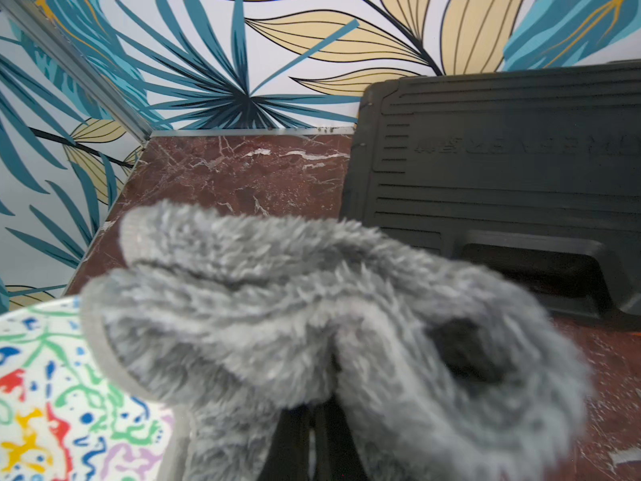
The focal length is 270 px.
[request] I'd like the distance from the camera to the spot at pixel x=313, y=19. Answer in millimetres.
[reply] 354
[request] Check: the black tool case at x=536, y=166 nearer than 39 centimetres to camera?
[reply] yes
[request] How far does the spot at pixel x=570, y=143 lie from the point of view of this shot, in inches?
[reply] 11.3
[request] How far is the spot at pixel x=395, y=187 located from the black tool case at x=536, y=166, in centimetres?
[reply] 13.9
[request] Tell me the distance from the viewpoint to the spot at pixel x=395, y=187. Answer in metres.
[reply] 0.311
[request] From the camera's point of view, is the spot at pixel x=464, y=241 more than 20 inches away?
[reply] no
